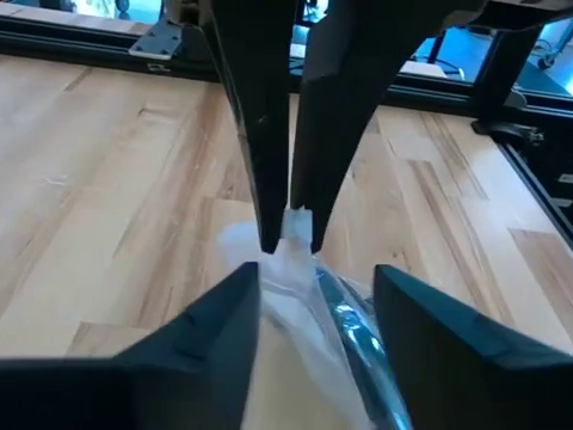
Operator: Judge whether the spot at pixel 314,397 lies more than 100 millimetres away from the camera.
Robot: yes
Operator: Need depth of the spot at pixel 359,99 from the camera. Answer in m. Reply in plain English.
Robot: Along the camera's viewing axis, the spot at pixel 359,99 is 0.101 metres out.
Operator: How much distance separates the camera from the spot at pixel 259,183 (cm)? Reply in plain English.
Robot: The estimated depth of the spot at pixel 259,183 from the camera is 10.6 centimetres.
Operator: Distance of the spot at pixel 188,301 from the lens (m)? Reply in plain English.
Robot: Looking through the camera, the spot at pixel 188,301 is about 0.240 metres away.
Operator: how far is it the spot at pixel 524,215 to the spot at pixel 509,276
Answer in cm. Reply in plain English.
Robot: The real-world distance between the spot at pixel 524,215 and the spot at pixel 509,276 is approximately 9.2 centimetres.
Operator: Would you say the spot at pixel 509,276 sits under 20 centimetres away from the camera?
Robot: no
